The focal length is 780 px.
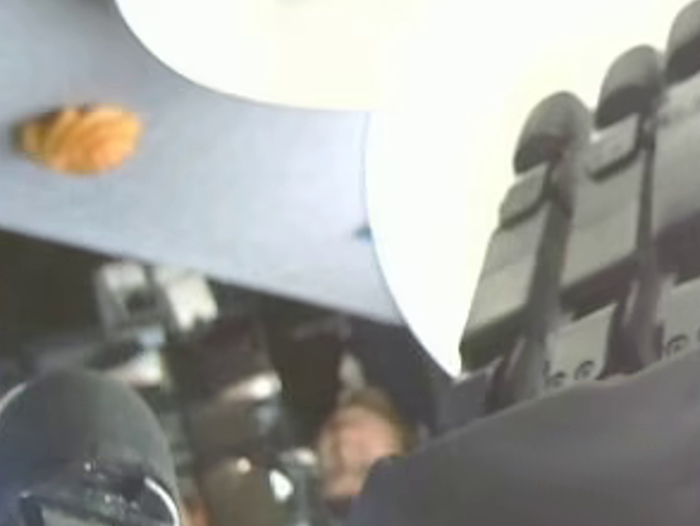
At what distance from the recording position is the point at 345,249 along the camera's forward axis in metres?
0.651

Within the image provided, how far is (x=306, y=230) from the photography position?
1.879 feet

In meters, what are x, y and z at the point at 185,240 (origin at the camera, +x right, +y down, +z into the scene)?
(-0.097, -0.014, 0.527)

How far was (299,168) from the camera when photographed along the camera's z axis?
0.463 meters

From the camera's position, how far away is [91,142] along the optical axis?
1.139 feet

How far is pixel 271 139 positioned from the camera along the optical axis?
0.414 meters

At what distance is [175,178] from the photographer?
16.97 inches

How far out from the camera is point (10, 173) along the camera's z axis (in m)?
0.380

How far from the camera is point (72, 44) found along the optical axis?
0.299 metres

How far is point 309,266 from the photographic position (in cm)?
66.6
